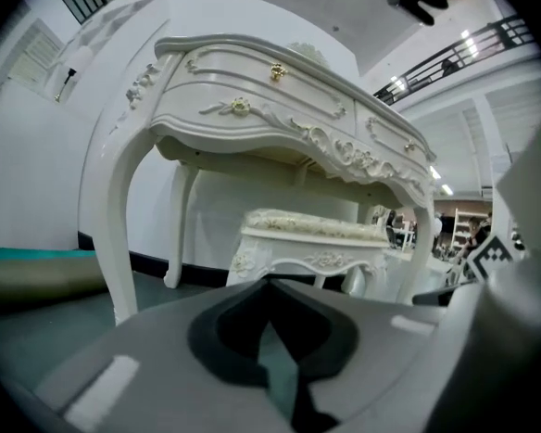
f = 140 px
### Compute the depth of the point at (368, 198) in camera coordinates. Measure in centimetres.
63.9 centimetres

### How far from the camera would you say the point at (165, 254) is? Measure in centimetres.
55.4 centimetres

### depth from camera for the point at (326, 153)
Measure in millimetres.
231 millimetres

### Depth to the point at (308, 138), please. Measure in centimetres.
21.8 centimetres

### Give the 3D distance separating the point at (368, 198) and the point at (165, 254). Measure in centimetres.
103.2 centimetres

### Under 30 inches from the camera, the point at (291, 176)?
yes

